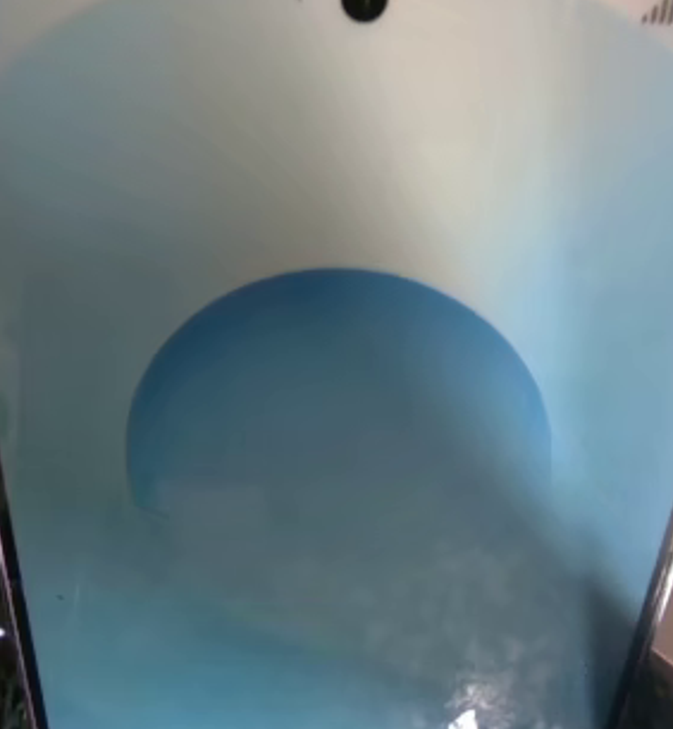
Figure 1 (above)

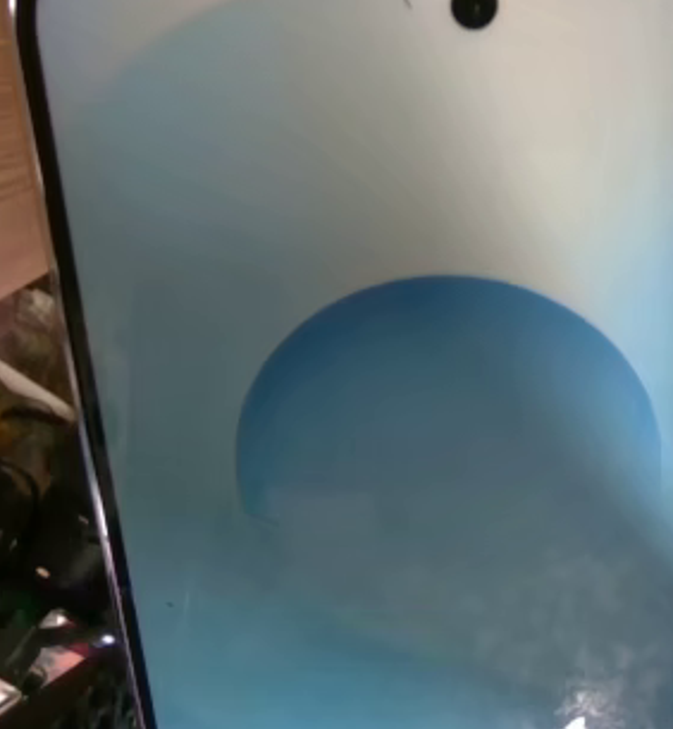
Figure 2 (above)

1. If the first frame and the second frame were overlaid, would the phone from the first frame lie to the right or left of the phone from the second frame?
left
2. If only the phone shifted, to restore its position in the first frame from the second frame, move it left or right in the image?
left
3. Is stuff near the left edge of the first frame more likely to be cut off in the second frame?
no
